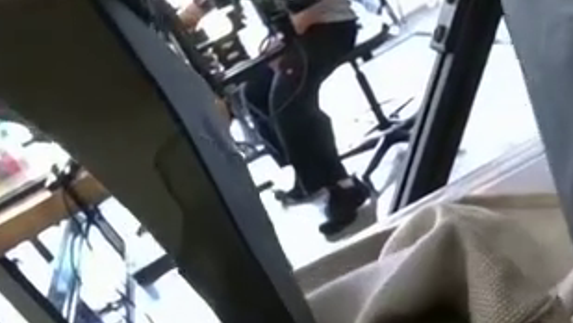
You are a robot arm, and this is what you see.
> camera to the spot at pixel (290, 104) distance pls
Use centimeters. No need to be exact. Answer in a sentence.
The z-distance from the camera to the spot at pixel (290, 104) is 252 cm.
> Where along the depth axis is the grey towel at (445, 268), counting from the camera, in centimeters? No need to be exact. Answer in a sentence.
In this image, the depth of the grey towel at (445, 268) is roughly 10 cm.
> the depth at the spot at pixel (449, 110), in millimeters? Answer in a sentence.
Along the camera's viewing axis, the spot at pixel (449, 110) is 357 mm out.
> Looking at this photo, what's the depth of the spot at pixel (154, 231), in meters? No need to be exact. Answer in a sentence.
From the lens, the spot at pixel (154, 231) is about 0.09 m away.
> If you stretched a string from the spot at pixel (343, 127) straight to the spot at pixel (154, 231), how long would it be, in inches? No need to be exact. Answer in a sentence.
The real-world distance between the spot at pixel (343, 127) and the spot at pixel (154, 231) is approximately 117 in.
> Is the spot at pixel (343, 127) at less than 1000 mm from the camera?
No
